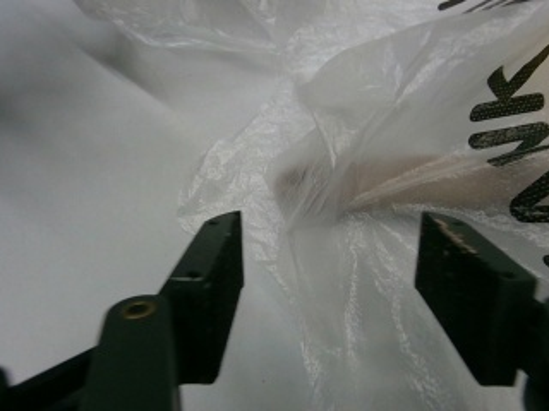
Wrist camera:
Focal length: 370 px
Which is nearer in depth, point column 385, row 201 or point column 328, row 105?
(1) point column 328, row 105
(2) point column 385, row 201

2

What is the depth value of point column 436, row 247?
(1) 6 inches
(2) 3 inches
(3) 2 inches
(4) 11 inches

2

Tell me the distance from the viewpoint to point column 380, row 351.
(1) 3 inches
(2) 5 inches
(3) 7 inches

2

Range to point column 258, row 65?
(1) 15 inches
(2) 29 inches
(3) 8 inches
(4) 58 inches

3

